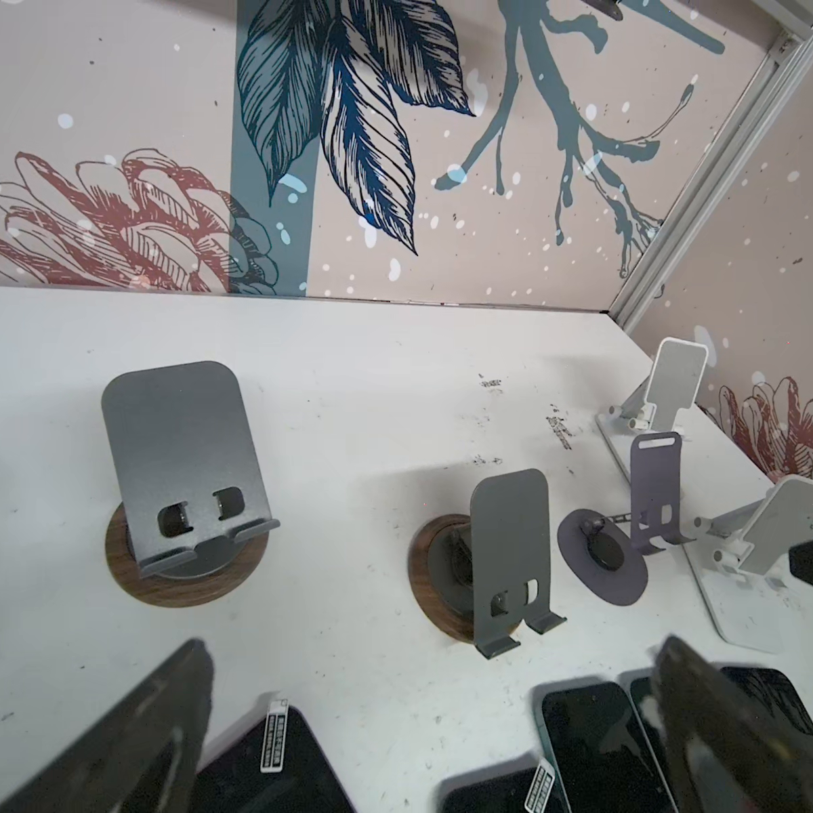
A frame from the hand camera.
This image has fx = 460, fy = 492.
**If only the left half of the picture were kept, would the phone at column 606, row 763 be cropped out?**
yes

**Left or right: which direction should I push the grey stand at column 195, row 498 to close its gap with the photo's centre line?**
right

